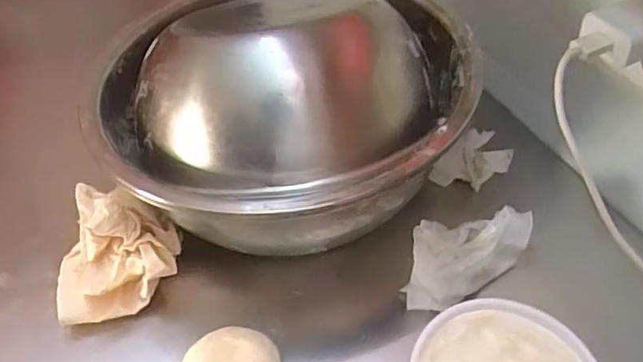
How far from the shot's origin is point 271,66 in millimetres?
410

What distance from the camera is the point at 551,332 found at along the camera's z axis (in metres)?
0.379

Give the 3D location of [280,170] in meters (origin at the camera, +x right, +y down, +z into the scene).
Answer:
(-0.030, -0.008, 0.427)

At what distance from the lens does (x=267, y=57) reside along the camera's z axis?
0.409 m

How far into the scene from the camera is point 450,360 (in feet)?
1.256

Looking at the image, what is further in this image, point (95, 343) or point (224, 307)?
point (224, 307)

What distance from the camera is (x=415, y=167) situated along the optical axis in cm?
40.8

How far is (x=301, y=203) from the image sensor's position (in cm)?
39.1

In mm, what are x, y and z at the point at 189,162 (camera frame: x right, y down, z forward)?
(-98, -14, 435)

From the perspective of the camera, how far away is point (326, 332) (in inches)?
21.42

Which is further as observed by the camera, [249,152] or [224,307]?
[224,307]

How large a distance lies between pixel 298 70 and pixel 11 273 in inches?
12.47

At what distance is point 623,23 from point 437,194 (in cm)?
26.2

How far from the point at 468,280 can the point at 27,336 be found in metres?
0.357

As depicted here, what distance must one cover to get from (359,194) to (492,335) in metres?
0.128

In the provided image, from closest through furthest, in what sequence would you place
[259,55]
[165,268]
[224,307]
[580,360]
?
[580,360] → [259,55] → [165,268] → [224,307]

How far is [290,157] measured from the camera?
42.5 cm

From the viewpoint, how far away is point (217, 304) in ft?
1.747

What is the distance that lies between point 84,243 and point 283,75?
0.232 metres

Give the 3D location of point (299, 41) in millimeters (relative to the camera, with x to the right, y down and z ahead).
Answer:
(-15, -99, 418)

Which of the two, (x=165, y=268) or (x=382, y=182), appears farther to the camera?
(x=165, y=268)

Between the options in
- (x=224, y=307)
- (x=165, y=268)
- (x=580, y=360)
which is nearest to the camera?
(x=580, y=360)

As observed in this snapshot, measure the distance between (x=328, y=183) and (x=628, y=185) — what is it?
0.904ft
